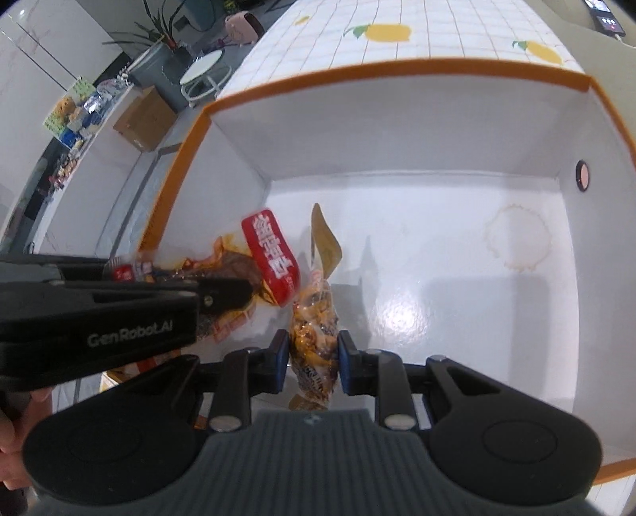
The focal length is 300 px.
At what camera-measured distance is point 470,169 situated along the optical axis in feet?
0.710

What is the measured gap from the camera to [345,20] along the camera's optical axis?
0.418 meters

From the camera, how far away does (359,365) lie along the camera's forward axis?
0.096m

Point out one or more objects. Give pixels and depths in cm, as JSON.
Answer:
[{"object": "box", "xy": [397, 69], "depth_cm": 14.8}, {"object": "red packet", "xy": [270, 258], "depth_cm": 19.4}, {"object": "round stain", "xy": [516, 242], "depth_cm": 19.2}]

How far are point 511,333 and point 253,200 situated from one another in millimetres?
247

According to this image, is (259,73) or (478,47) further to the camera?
(259,73)

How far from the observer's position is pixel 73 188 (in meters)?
1.043

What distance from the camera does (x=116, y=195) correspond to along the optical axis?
1.284 meters

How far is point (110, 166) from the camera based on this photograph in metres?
1.217

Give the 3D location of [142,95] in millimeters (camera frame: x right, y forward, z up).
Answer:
(-901, 1180, 909)

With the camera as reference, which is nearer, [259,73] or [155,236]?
[155,236]

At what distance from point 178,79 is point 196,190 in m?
1.489

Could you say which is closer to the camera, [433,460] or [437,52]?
[433,460]

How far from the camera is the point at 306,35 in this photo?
17.07 inches

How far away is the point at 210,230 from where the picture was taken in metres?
0.224

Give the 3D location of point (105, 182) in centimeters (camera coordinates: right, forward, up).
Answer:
(-107.2, 121.1, 43.8)

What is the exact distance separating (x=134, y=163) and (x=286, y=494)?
5.716 ft

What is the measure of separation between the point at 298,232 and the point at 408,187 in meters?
0.105
